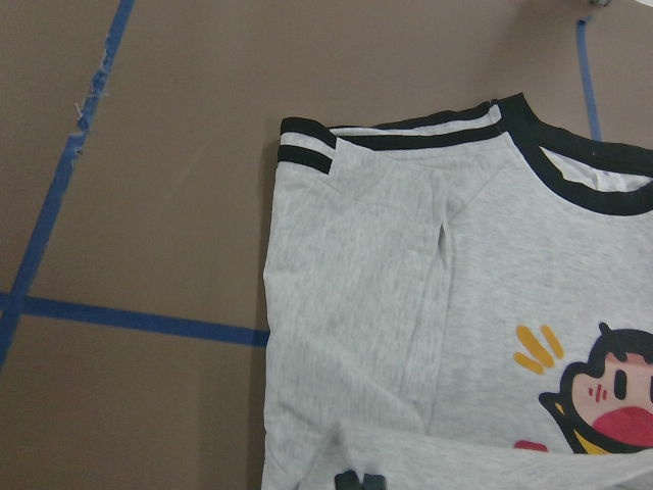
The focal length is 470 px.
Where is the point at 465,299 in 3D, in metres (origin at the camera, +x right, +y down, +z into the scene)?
(0.094, 0.036, 0.321)

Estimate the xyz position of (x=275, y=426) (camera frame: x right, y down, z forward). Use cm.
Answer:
(-2.8, 10.0, 26.5)

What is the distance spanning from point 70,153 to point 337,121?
18.5cm

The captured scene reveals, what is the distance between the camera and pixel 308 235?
1.010ft

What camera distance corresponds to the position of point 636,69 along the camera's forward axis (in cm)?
44.6

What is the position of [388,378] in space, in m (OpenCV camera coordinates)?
(0.038, 0.080, 0.289)

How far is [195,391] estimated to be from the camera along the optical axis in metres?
0.268

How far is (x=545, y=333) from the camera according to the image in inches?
12.69

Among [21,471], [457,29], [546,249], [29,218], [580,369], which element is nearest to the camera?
[21,471]

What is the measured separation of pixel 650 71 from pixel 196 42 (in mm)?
418

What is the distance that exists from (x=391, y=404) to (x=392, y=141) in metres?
0.186

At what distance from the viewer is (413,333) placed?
30.3 centimetres

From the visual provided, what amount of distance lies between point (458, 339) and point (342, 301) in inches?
3.20

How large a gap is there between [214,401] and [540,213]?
268 millimetres

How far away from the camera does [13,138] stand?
304 mm

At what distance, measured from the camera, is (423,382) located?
0.294 m

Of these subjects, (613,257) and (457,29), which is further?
(457,29)

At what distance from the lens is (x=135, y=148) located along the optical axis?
1.044 ft

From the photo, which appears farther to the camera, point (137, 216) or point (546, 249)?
point (546, 249)

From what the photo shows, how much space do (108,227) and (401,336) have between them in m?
0.196

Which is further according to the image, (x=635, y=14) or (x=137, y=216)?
(x=635, y=14)

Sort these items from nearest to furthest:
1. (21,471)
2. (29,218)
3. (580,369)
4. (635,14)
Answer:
1. (21,471)
2. (29,218)
3. (580,369)
4. (635,14)

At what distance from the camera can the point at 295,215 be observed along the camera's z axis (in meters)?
0.309
